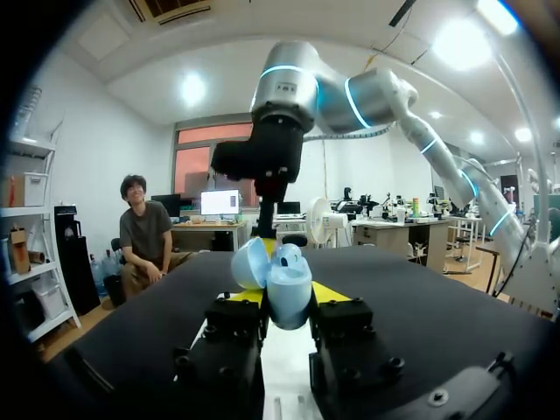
<question>Distance of pixel x=339, y=144 from the lens (m)? Answer in a sentence.</question>
<answer>Pixel x=339, y=144 has a depth from the camera of 2.79 m.</answer>
<question>Find the distance between pixel x=197, y=192 and the camera. In m, please. Answer in a sentence.</question>
<answer>From the lens, pixel x=197, y=192 is about 2.83 m away.</answer>
<question>Could you estimate how far pixel x=194, y=165 is from the camera (m)? Answer in a sentence.</question>
<answer>The distance from the camera to pixel x=194, y=165 is 2.82 m.</answer>
<question>What's the distance from my viewpoint to pixel x=367, y=174 (m)? Answer in a sentence.</question>
<answer>Pixel x=367, y=174 lies at roughly 2.74 m from the camera.</answer>
